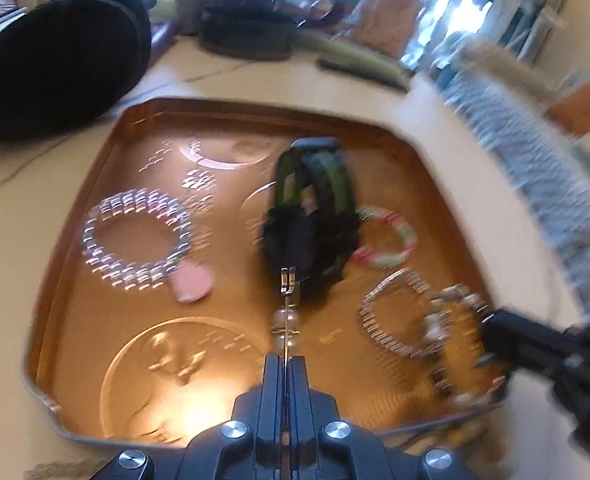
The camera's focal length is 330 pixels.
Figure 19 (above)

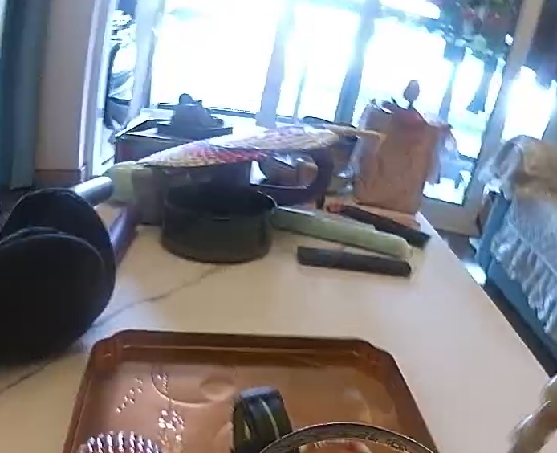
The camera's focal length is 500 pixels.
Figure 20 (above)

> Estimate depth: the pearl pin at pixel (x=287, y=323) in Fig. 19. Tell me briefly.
I'd estimate 14.1 cm.
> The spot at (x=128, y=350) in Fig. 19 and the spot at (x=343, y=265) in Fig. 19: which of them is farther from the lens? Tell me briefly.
The spot at (x=343, y=265) in Fig. 19, it's more distant.
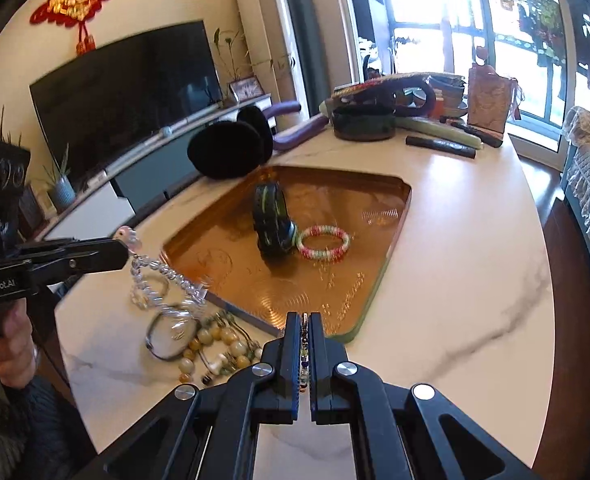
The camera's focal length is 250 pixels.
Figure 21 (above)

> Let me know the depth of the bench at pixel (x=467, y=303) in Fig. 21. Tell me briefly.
I'd say 17.4 cm.
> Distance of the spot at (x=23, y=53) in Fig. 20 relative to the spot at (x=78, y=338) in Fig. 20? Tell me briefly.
Looks like 187.5 cm.
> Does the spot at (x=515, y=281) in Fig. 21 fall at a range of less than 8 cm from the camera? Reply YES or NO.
NO.
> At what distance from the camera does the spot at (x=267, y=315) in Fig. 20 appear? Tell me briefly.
About 48.5 cm from the camera.
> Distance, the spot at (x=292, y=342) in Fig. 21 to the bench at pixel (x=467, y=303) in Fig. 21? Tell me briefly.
Best guess: 17.2 cm.
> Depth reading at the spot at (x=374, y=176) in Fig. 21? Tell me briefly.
I'd say 32.7 cm.
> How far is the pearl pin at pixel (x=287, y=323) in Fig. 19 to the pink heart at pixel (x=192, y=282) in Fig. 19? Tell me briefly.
Around 4.9 cm, point to point.
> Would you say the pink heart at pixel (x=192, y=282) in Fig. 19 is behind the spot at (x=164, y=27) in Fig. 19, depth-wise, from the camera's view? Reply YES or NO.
NO.
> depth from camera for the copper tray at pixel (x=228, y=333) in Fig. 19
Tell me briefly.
The copper tray at pixel (x=228, y=333) in Fig. 19 sits about 14.2 cm away.
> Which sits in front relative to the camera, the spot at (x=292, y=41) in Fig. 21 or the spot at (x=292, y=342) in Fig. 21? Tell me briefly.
The spot at (x=292, y=342) in Fig. 21.
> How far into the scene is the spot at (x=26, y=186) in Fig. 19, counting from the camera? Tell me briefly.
About 16.7 cm.
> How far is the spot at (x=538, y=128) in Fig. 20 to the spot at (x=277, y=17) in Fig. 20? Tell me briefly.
My estimate is 138.4 cm.
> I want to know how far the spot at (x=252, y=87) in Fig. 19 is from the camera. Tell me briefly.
Somewhere near 32.6 cm.
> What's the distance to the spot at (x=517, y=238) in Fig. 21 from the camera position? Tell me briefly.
21.1 cm, roughly.
